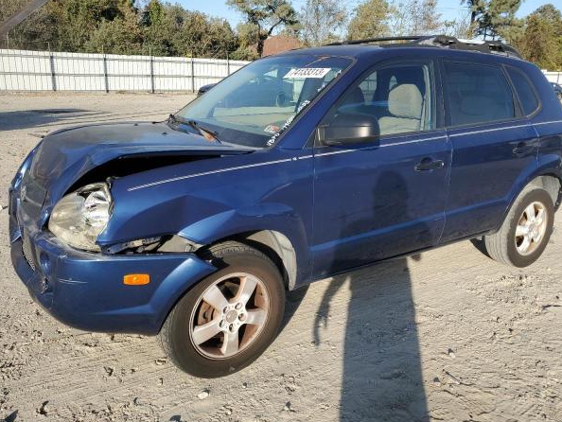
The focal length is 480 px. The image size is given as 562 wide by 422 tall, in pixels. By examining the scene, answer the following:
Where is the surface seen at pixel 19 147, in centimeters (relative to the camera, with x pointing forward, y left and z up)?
(946, 509, 124)

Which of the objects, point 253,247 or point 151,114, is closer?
point 253,247

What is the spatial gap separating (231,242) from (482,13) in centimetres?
5487

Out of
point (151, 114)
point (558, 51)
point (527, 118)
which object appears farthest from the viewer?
point (558, 51)

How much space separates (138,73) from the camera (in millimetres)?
28175

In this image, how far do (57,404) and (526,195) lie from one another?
13.2 ft

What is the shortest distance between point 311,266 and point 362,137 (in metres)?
0.87

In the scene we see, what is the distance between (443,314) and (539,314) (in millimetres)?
769

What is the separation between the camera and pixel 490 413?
263cm

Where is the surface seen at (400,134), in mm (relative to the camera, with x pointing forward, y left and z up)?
(3406, -844, 537)

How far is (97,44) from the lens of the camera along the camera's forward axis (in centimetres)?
3154

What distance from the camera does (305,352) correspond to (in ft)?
10.3

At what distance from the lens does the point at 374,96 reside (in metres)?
3.41

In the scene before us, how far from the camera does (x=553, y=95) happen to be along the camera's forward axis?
4.62 metres

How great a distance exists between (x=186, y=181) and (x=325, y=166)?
902mm

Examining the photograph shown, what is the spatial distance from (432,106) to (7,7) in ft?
110

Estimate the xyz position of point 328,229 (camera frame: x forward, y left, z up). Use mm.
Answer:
(3091, -305, -117)

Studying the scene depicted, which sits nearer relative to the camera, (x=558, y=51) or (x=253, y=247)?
(x=253, y=247)

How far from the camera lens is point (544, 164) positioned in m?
4.34

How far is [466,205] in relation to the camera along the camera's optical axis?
12.8 ft

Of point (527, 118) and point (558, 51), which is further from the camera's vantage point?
point (558, 51)

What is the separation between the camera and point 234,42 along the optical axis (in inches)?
1698

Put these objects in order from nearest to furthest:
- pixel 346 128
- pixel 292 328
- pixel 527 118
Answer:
pixel 346 128 → pixel 292 328 → pixel 527 118
